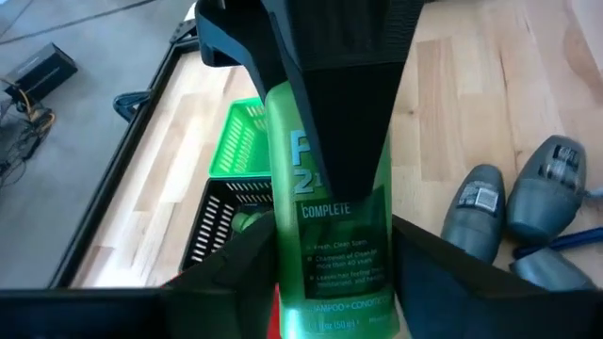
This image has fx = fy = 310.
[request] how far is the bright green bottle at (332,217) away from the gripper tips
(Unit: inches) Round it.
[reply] It's 1 inch.
